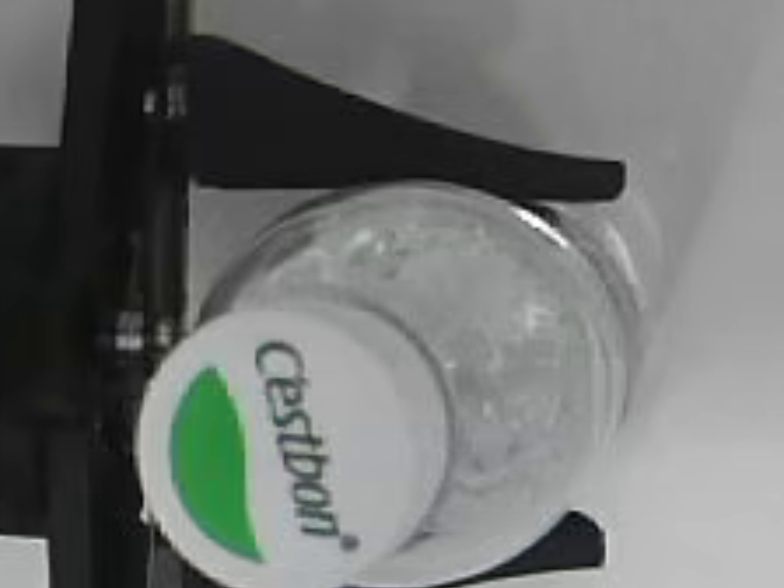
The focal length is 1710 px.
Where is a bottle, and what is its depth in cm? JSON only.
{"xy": [386, 407], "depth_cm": 17.3}
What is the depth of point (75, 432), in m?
0.260
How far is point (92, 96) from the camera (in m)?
0.270
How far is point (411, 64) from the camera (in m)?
0.339
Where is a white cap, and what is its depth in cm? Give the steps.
Position in the image: (292, 442)
Opposite edges: (138, 449), (446, 449)
Span in pixels = 446 - 138 = 308 px
Real span ≈ 3.2 cm
Distance = focal length * real span / span in pixels = 1710 * 3.2 / 308 = 17.8 cm
